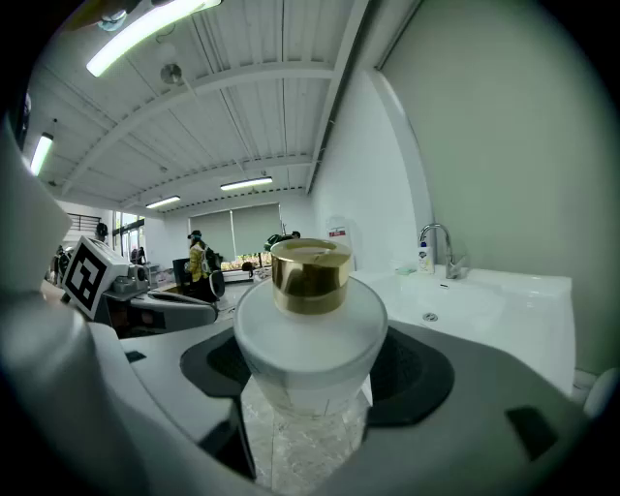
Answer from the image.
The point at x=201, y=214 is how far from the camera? 4.27 meters
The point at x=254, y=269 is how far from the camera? 4.64 meters
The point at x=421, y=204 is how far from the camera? 0.78 meters
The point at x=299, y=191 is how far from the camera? 4.67 meters
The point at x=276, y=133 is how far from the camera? 2.07 meters
